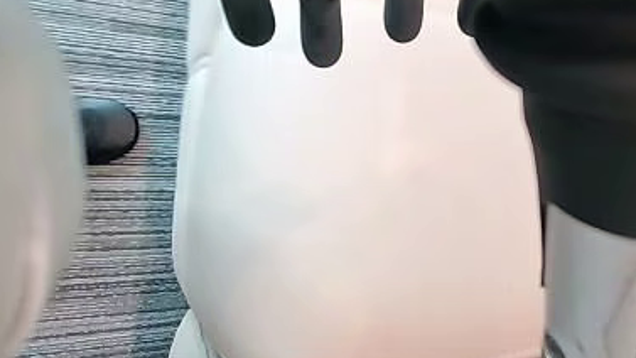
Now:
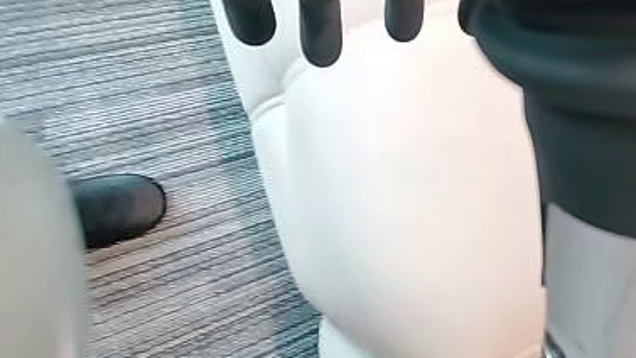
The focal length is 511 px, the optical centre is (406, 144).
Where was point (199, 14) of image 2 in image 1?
out of view
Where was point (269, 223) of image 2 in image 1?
[171, 194]
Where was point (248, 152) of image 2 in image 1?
[179, 115]
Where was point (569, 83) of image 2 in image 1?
on the gripper
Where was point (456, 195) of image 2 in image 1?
[336, 171]
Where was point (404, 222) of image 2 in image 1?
[274, 185]
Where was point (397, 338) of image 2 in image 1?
[229, 314]
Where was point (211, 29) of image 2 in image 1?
out of view
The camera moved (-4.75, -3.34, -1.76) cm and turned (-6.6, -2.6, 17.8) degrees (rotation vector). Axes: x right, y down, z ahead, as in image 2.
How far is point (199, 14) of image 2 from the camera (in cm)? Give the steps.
Same point in image 1: out of view, so can't triangulate
Depth by eye ≈ 60.9 cm
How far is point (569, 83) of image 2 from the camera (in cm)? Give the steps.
Same point in image 1: it moves with the camera, so can't triangulate
Depth by eye ≈ 5.8 cm
